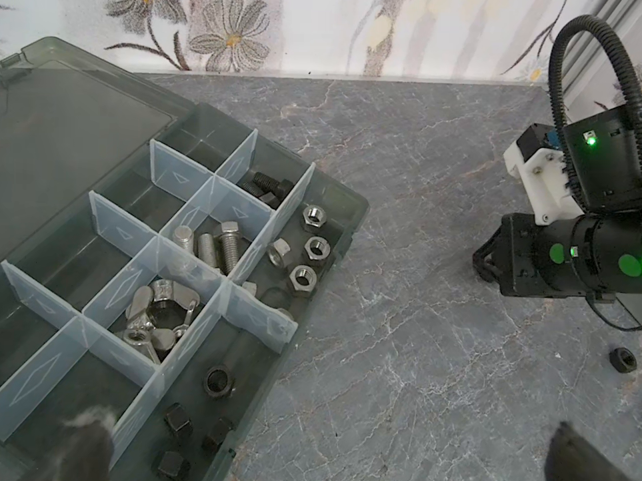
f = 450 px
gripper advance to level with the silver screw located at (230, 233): 27.9 centimetres.
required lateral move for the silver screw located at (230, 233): Left.
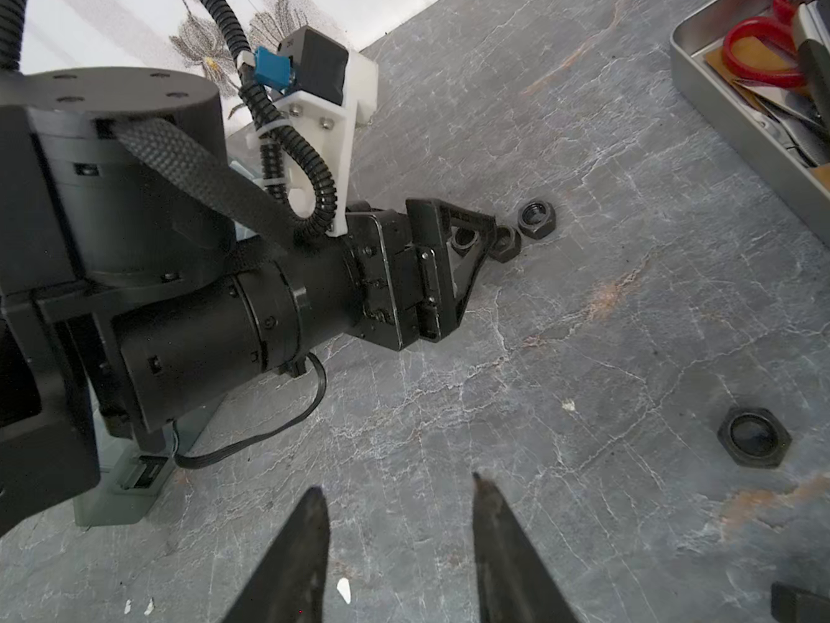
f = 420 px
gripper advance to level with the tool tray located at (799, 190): 11.8 centimetres.
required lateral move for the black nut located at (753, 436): Right.
